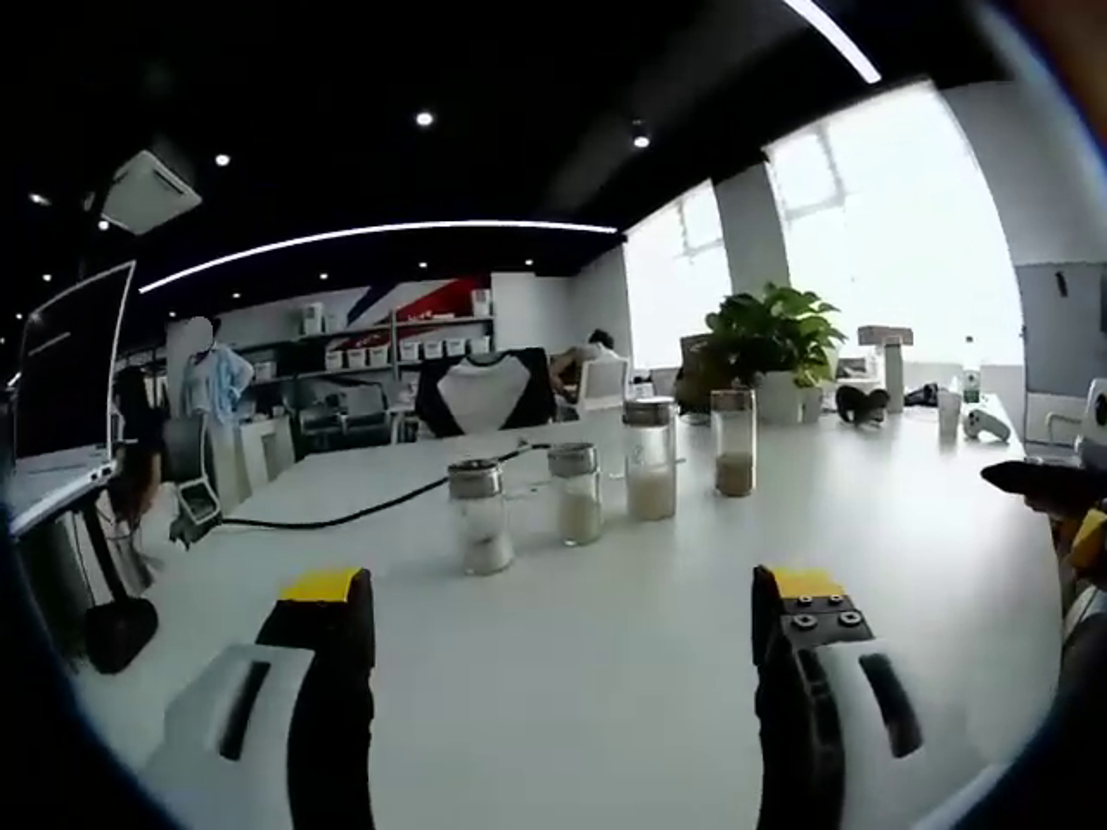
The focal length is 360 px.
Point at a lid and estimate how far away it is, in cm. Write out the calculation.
Pixel: (571, 459)
Edge pixels: (549, 459), (597, 459)
Span in pixels = 597 - 549 = 48 px
True span ≈ 4.2 cm
Depth = focal length * true span / span in pixels = 360 * 4.2 / 48 = 31.5 cm
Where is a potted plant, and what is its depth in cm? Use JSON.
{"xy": [770, 341], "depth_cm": 79.5}
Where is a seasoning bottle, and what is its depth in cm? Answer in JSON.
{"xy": [474, 479], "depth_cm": 26.3}
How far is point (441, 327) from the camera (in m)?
4.712
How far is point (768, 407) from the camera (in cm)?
81.8
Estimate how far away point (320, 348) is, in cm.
356.3
